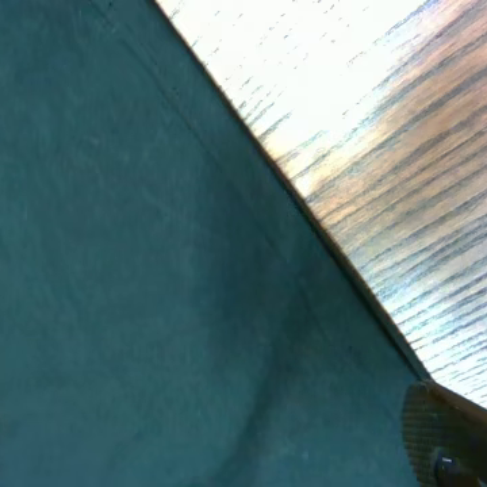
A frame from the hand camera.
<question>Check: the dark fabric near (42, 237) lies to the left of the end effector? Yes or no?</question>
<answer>Yes.</answer>
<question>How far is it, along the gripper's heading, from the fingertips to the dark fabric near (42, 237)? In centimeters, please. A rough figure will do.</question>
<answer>13 centimeters.</answer>
